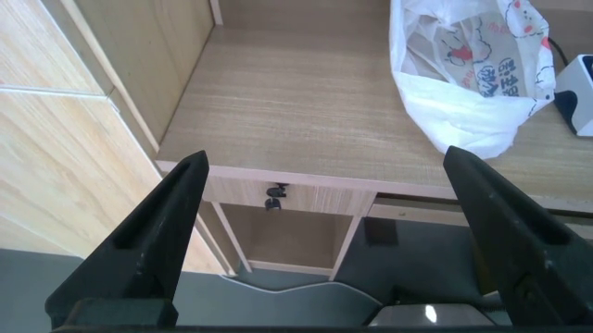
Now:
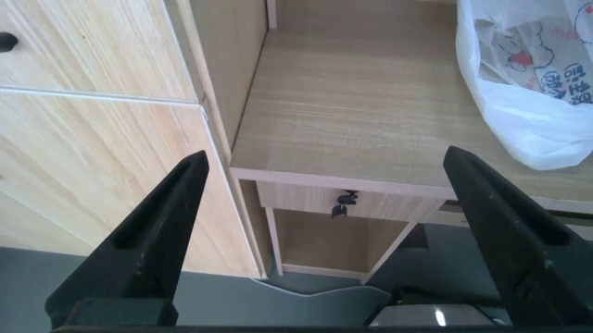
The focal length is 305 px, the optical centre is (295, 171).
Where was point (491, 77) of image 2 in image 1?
[429, 71]
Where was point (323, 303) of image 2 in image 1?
[291, 300]
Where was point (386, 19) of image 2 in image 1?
[334, 16]
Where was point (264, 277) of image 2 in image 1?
[232, 273]
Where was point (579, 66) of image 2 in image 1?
[511, 60]
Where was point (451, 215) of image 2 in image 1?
[388, 208]
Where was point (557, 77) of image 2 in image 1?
[492, 71]
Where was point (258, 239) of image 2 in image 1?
[215, 234]
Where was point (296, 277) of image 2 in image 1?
[264, 274]
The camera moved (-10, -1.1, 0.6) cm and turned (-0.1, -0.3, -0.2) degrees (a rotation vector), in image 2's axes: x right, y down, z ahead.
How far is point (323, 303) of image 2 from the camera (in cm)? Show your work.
Match in image 1: (291, 300)
Lens distortion: small
Without the rotation = (291, 300) rotated by (0.1, 0.3, 0.2) degrees = (292, 299)
Parallax in x = 292 − 323 = -31 px
Pixels from centre = 292 − 295 = -3 px
Depth = (focal length × move right − pixels from centre × move ahead) ÷ parallax = (305 × (-10) − (-3) × 0.6) ÷ (-31) = (-3050 − (-1.8)) ÷ (-31) = -3048.2 ÷ (-31) = 98.3 cm
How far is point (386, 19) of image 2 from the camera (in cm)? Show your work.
Match in image 1: (334, 16)
Lens distortion: small
Without the rotation = (334, 16) rotated by (0.1, 0.3, 0.2) degrees = (336, 15)
Parallax in x = 336 − 386 = -50 px
Pixels from centre = 336 − 295 = 41 px
Depth = (focal length × move right − pixels from centre × move ahead) ÷ parallax = (305 × (-10) − 41 × 0.6) ÷ (-50) = (-3050 − 24.6) ÷ (-50) = -3074.6 ÷ (-50) = 61.5 cm
